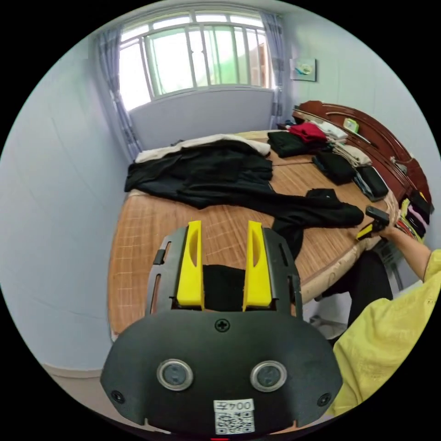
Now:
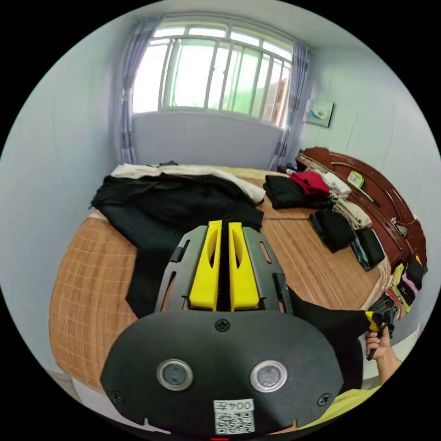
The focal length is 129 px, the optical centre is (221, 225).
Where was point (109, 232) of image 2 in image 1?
[152, 200]
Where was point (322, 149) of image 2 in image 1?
[315, 102]
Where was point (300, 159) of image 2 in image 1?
[297, 114]
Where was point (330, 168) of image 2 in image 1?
[326, 118]
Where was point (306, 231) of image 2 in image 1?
[311, 171]
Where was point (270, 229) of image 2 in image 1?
[280, 172]
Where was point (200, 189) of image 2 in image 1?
[218, 151]
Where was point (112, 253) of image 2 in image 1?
[162, 212]
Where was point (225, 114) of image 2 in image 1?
[216, 88]
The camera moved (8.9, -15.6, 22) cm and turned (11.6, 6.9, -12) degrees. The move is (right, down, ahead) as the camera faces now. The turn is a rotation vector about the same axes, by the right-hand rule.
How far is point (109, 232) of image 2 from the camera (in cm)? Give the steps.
In image 1: (152, 200)
Lens distortion: too large to triangulate
Estimated depth ≈ 57.2 cm
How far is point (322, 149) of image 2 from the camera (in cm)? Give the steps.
In image 1: (315, 102)
Lens distortion: too large to triangulate
Estimated depth ≈ 168.3 cm
